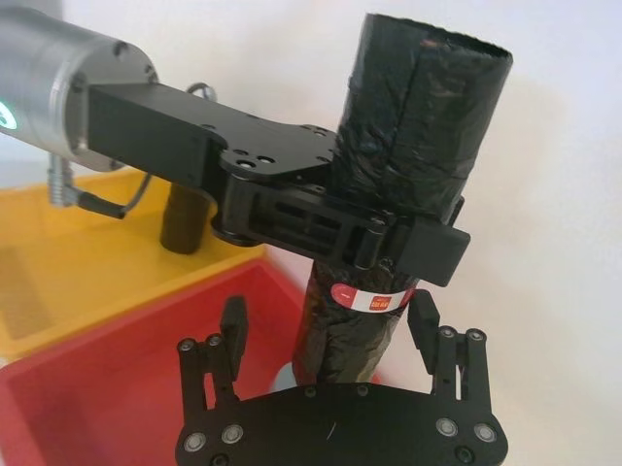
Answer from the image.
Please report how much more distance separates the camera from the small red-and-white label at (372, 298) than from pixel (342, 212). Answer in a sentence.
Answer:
Relative to the camera, the small red-and-white label at (372, 298) is deeper than pixel (342, 212) by 2.9cm.
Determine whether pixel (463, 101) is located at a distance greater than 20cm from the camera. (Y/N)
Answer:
N
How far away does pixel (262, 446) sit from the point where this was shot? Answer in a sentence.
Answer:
From the lens, pixel (262, 446) is about 10.0cm away.
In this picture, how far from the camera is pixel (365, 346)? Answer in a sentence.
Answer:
The z-distance from the camera to pixel (365, 346) is 15.7cm.
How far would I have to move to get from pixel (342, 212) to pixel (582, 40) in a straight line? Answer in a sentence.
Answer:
A string stretched from pixel (342, 212) to pixel (582, 40) would measure 17.8cm.
